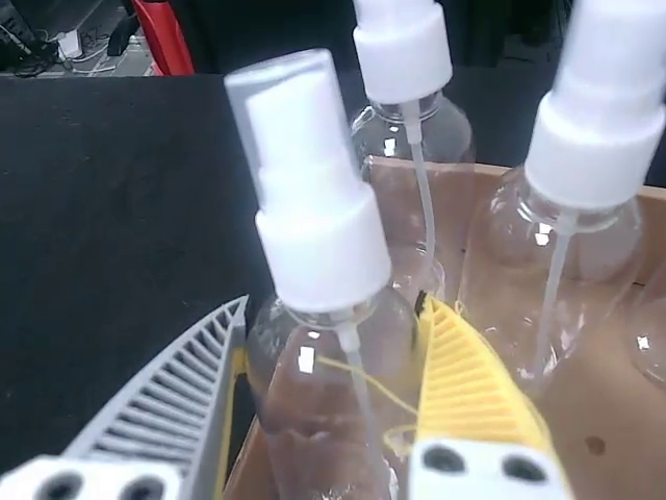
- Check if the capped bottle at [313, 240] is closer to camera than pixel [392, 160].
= Yes.
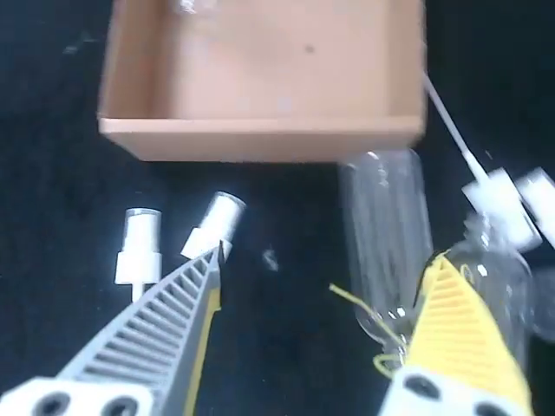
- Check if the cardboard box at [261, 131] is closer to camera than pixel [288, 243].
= Yes.
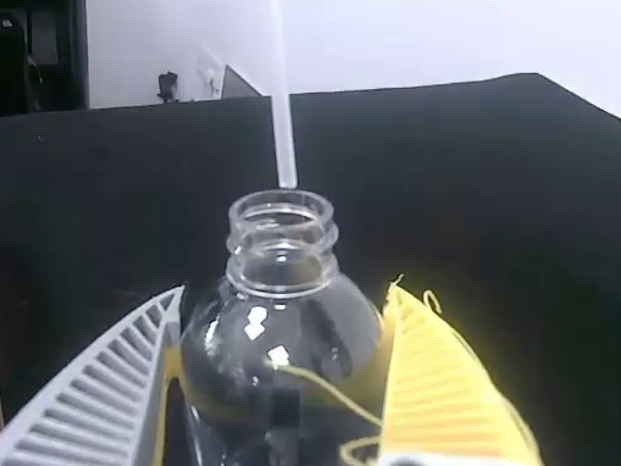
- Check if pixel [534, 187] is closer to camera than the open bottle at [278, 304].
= No.
